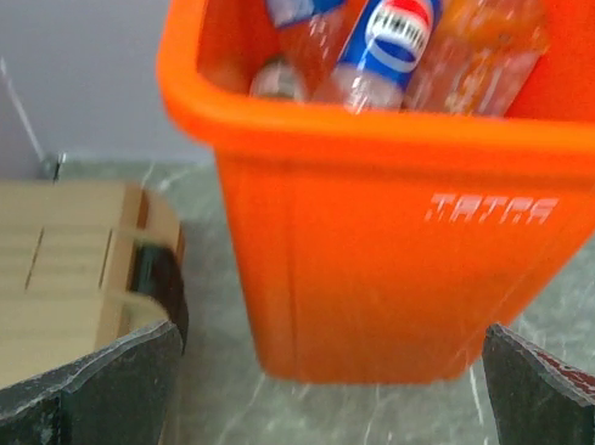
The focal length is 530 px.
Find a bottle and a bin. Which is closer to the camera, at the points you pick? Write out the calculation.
Bottle: pixel (365, 85), depth ~ 36.9 cm
Bin: pixel (411, 218), depth ~ 31.1 cm
Depths: 31.1 < 36.9
Closer to the camera: bin
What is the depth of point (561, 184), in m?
0.288
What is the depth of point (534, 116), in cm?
45.9
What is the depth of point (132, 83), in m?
0.627
